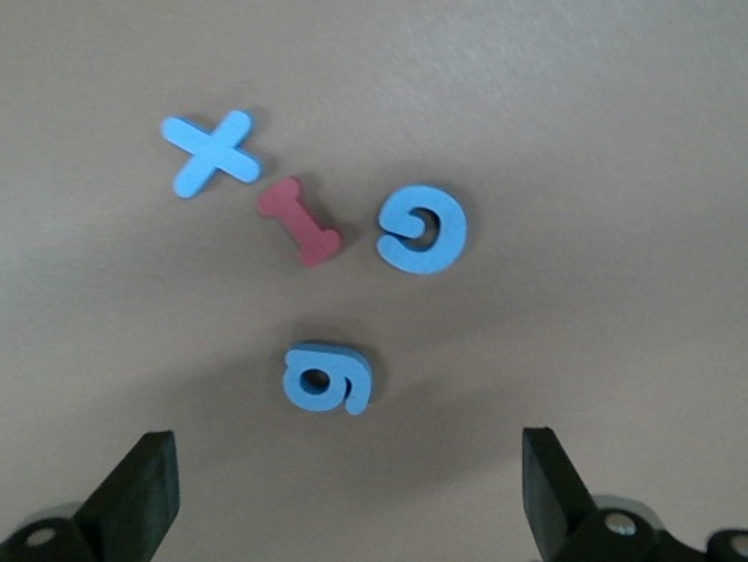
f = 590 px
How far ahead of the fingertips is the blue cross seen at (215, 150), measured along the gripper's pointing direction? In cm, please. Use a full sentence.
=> Moving straight along its axis, the tool tip reaches the level of the blue cross seen at (215, 150) after 5.0 cm.
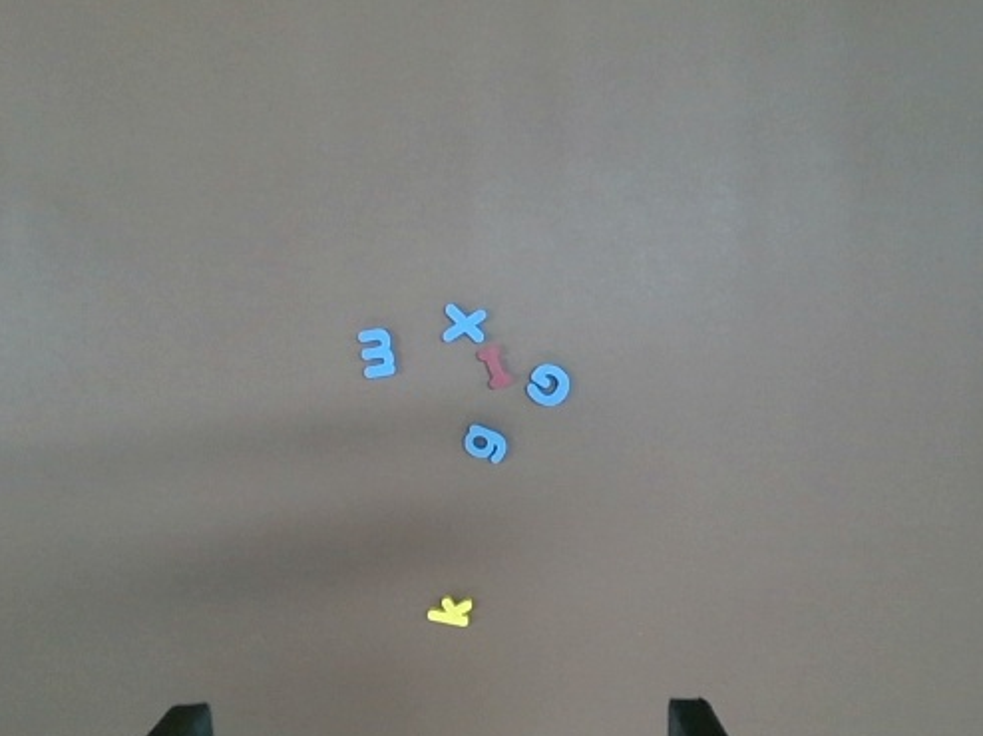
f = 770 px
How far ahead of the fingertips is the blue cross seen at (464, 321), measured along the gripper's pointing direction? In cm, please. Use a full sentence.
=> Moving straight along its axis, the tool tip reaches the level of the blue cross seen at (464, 321) after 43.3 cm.
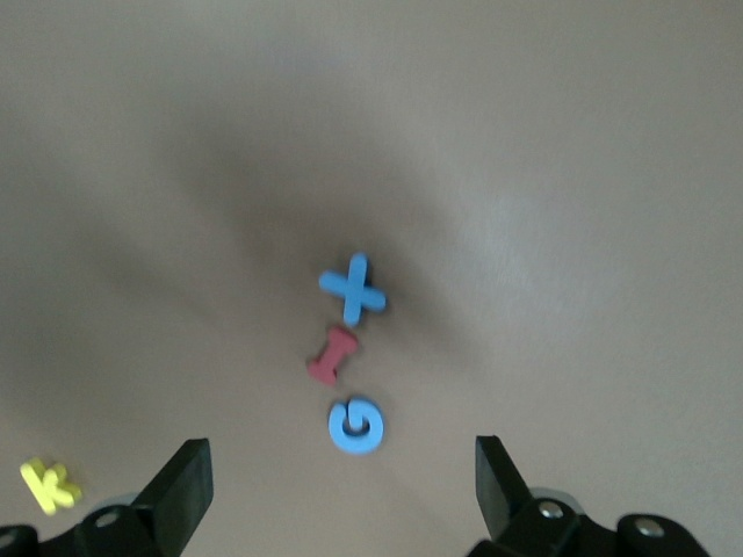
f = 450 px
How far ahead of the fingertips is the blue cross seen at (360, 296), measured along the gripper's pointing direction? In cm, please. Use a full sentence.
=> Moving straight along its axis, the tool tip reaches the level of the blue cross seen at (360, 296) after 8.2 cm.
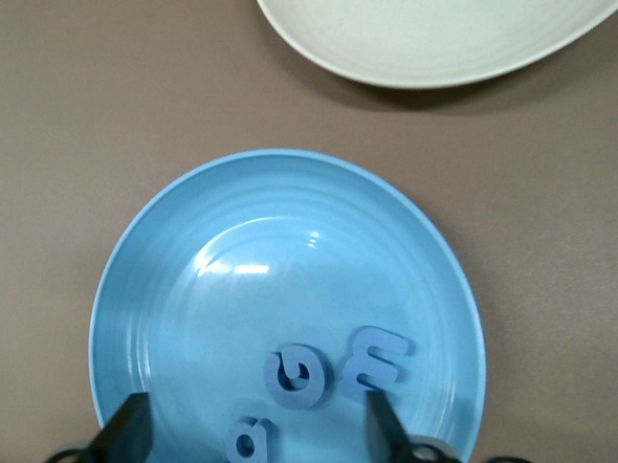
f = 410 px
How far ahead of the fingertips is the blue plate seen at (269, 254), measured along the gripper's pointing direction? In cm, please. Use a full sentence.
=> Moving straight along its axis, the tool tip reaches the level of the blue plate seen at (269, 254) after 6.2 cm.
